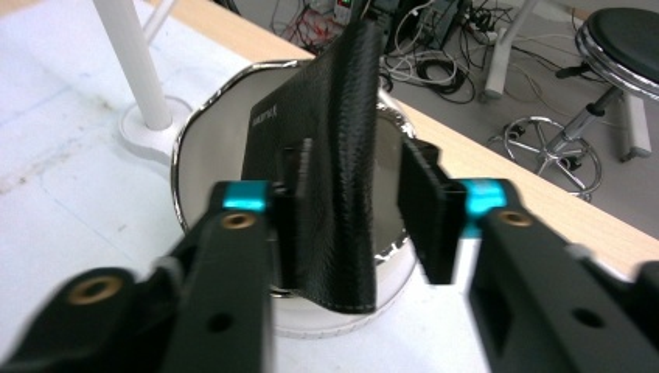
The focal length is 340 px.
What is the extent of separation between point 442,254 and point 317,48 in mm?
1508

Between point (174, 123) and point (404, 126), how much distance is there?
194mm

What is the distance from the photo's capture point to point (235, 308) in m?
0.053

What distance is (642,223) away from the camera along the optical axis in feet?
3.778

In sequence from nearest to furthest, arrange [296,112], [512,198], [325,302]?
1. [512,198]
2. [325,302]
3. [296,112]

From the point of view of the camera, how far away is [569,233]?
291 millimetres

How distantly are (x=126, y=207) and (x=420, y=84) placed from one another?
52.99 inches

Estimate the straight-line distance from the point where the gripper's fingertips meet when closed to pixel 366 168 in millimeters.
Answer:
13

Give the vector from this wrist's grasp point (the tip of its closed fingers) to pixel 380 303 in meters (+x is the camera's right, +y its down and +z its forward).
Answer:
(0.023, 0.068, 0.100)

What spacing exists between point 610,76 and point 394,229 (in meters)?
0.816

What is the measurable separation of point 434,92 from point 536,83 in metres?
0.526

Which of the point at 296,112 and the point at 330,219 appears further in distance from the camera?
the point at 296,112

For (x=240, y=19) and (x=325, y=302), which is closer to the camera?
(x=325, y=302)

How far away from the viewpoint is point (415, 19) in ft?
4.661

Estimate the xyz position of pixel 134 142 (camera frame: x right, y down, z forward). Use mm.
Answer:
(-149, -34, 257)

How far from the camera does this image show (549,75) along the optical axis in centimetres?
156.1

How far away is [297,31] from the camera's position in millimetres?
1522

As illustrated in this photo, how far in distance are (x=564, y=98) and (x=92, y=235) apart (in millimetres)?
1783

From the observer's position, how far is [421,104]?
1.339 metres

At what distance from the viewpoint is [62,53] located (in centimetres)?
31.9

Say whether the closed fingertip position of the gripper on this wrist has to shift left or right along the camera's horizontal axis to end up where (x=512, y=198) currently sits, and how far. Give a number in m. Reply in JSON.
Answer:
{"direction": "right", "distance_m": 0.037}

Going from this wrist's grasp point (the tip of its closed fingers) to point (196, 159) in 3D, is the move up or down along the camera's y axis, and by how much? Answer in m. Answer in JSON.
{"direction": "up", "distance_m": 0.021}

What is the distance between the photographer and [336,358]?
0.666ft

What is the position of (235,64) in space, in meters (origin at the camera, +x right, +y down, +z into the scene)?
(-0.095, -0.123, 0.341)

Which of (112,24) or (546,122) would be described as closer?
(112,24)

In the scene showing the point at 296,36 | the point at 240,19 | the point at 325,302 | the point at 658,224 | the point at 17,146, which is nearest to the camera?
the point at 325,302

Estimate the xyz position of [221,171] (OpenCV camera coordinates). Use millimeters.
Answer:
(-63, -8, 196)
